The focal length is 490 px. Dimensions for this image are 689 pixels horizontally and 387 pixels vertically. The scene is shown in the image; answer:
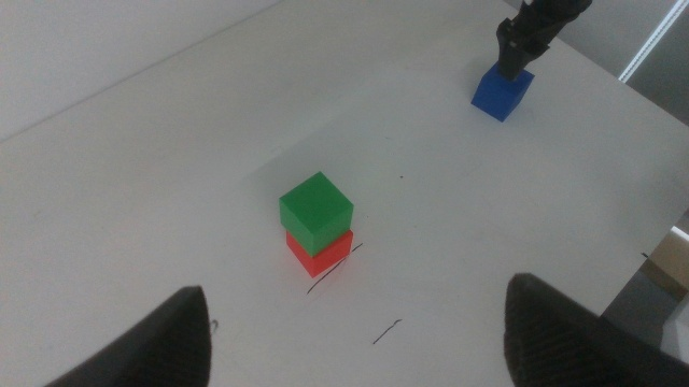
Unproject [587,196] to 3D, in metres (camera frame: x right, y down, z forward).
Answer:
(0.287, 0.000, 0.591)

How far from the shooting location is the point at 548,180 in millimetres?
601

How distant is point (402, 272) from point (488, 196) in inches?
5.86

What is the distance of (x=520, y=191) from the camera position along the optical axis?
1.938 feet

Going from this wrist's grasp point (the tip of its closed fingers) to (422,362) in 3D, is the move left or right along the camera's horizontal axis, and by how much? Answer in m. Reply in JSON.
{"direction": "right", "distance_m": 0.067}

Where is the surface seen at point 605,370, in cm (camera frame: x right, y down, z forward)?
(4.0, 2.7, 7.7)

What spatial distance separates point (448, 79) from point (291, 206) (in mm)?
368

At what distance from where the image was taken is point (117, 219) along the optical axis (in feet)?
1.791

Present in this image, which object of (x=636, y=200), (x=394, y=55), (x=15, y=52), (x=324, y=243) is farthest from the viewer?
(x=394, y=55)

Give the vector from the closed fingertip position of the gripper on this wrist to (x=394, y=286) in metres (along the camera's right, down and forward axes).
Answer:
(0.044, 0.068, 0.400)

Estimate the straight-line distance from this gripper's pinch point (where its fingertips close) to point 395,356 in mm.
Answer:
386

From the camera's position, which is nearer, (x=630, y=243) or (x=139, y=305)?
(x=139, y=305)

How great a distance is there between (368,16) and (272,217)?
0.377 m

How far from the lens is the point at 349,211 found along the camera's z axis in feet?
1.428

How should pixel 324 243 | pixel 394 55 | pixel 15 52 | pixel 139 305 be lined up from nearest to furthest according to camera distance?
pixel 324 243 → pixel 139 305 → pixel 15 52 → pixel 394 55

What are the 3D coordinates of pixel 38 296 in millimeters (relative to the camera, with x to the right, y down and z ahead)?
(-316, 102, 496)

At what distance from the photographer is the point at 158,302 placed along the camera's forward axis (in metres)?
0.498

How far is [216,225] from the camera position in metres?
0.548

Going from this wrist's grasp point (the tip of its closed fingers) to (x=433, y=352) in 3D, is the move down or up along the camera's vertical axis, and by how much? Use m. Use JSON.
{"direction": "down", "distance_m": 0.126}

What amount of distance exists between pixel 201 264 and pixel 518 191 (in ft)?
1.236

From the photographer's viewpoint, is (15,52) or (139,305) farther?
(15,52)

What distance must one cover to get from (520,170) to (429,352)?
0.262 metres

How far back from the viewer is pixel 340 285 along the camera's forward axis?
1.692ft

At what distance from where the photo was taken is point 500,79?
62.1cm

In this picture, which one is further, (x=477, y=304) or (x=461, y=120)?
(x=461, y=120)

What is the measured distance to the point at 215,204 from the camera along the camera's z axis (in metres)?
0.562

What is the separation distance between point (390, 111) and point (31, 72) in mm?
430
